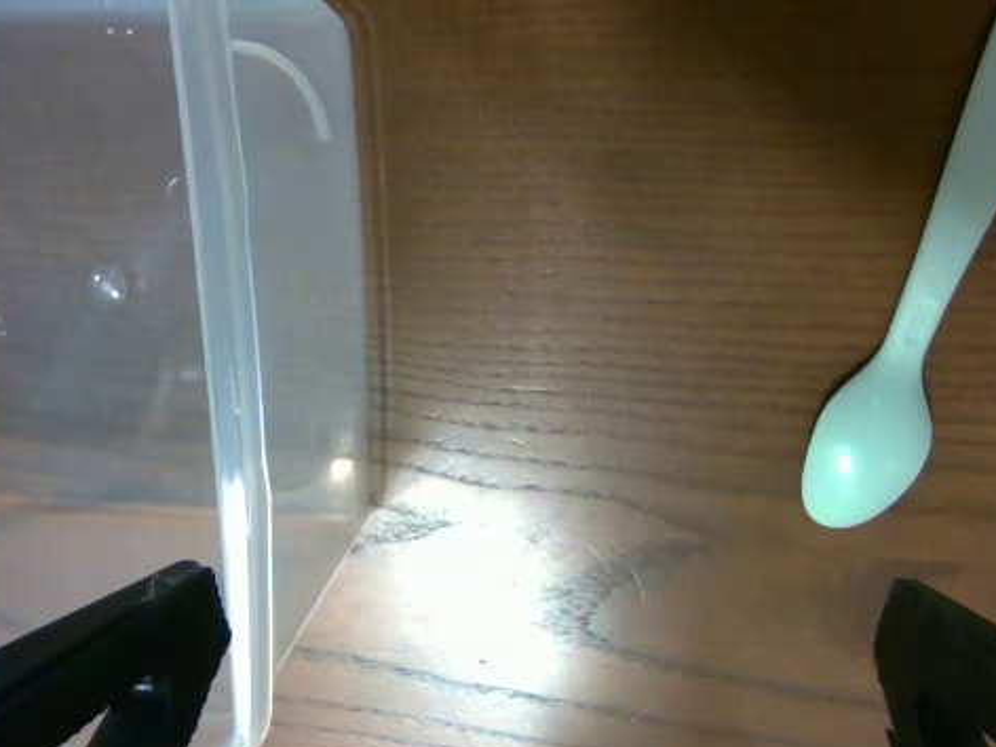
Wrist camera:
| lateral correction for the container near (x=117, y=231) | Left |
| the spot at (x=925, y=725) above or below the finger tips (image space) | Below |
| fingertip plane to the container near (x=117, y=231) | 14 cm |
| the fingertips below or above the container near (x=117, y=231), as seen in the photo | Below |
